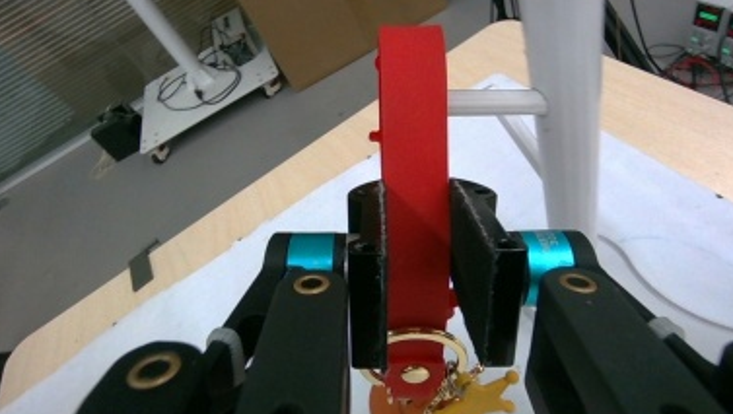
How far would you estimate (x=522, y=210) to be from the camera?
0.265 metres

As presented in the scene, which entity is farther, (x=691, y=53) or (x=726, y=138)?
(x=691, y=53)

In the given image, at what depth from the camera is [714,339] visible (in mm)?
174

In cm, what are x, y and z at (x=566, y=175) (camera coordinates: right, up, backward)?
(6.9, 1.1, -14.4)

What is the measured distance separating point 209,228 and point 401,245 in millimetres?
337

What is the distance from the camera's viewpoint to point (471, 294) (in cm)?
8.7

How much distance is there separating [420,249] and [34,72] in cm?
249.1

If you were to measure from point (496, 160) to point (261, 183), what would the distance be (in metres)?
0.227

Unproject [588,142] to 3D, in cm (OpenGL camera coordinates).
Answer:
(7.1, 2.1, -13.3)

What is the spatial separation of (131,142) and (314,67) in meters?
0.900

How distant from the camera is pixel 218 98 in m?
1.741

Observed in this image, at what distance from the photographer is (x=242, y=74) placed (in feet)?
5.844

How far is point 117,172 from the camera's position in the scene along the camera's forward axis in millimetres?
1849

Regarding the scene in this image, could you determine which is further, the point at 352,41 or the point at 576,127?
the point at 352,41

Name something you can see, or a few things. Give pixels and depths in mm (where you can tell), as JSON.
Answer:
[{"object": "gold ring", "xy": [420, 352]}, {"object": "red strap", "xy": [413, 164], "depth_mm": 101}]

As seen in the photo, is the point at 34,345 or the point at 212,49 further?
the point at 212,49

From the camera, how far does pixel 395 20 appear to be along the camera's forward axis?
5.461ft

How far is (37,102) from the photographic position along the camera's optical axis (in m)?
2.035
